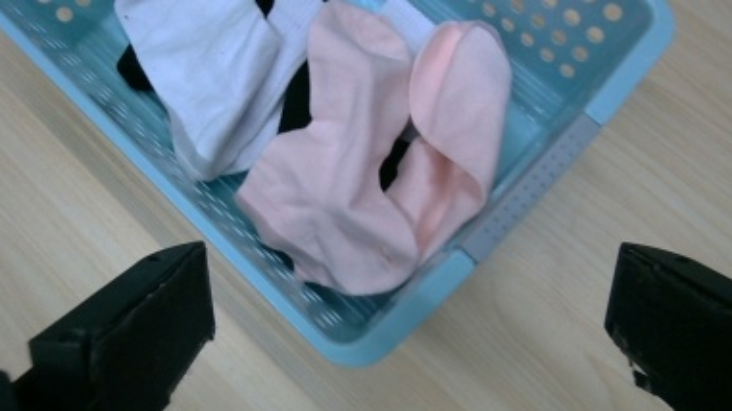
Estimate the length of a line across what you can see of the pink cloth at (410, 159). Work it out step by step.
Real size ≈ 9.4 cm
Endpoints: (313, 116), (487, 193)
Apparent size = √((487 - 313)² + (193 - 116)²) = 190 px
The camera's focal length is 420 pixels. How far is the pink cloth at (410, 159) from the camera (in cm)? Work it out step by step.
Depth = focal length × real size / apparent size = 420 × 9.4 / 190 = 20.8 cm
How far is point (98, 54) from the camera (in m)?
0.275
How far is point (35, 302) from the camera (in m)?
0.249
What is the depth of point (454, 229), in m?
0.196
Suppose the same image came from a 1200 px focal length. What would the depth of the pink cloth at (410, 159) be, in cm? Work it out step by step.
Depth = focal length × real size / apparent size = 1200 × 9.4 / 190 = 59.4 cm
